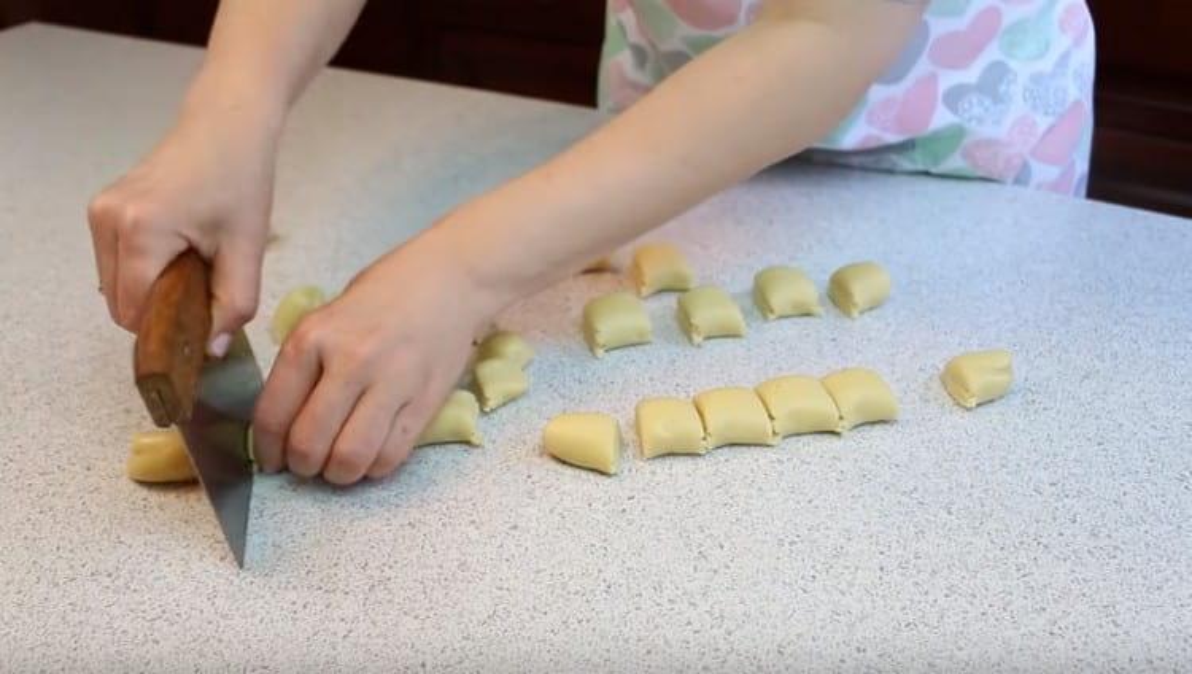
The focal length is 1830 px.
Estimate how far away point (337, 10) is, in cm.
103.6
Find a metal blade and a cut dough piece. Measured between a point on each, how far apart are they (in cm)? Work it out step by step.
Metal blade: pixel (226, 437), depth: about 86.9 cm
Cut dough piece: pixel (735, 417), depth: about 90.8 cm
Offset across the image: about 24.5 cm
Depth offset = 90.8 - 86.9 = 3.9 cm
Total distance = sqrt(offset across the image^2 + depth offset^2) = sqrt(24.5^2 + 3.9^2) = 24.8 cm
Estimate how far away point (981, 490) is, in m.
0.876
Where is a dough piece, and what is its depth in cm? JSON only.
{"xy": [798, 406], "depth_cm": 91.6}
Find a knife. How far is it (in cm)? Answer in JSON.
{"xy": [201, 390], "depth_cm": 84.9}
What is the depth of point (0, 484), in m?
0.897
